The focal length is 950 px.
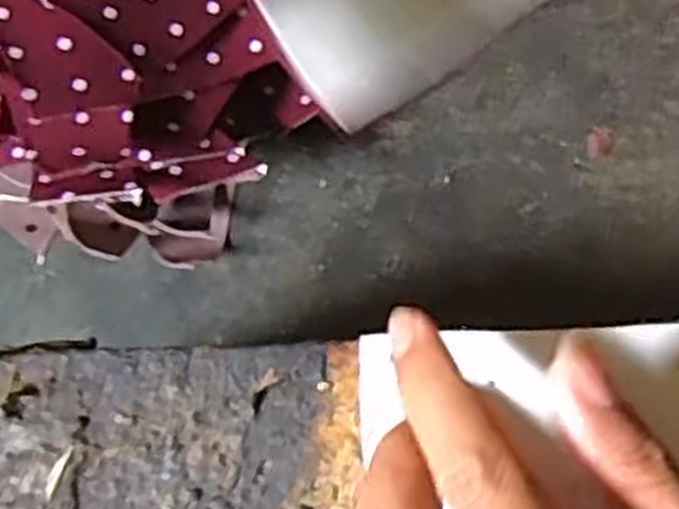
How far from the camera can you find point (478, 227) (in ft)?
1.49

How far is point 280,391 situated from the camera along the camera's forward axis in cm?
27.3

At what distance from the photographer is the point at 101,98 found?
38.9 cm

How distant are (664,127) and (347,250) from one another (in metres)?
0.17

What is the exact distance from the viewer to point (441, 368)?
22.6 centimetres

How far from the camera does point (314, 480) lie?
0.27 meters

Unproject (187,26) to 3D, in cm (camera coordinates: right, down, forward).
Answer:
(-6.3, -9.6, 40.3)

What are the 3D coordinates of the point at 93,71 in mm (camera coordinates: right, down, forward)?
(-97, -74, 387)

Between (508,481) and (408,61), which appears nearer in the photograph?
(508,481)

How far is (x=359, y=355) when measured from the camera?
0.895 ft

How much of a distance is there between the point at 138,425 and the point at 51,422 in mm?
25

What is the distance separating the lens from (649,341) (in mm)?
261

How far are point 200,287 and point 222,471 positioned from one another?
0.20 m

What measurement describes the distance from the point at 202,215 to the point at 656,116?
227 mm

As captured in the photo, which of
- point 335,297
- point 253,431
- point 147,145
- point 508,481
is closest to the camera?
point 508,481

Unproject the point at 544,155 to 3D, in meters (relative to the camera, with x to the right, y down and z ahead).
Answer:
(0.101, -0.049, 0.458)

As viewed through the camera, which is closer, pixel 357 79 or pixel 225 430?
pixel 357 79

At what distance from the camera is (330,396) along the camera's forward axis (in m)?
0.27

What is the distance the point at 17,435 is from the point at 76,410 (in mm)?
17

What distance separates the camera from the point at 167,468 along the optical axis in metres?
0.27

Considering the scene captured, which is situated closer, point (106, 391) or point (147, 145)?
point (106, 391)

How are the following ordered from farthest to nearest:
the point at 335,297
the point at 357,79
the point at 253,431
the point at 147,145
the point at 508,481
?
the point at 335,297 > the point at 147,145 > the point at 253,431 > the point at 357,79 > the point at 508,481

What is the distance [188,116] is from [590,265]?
0.643 feet
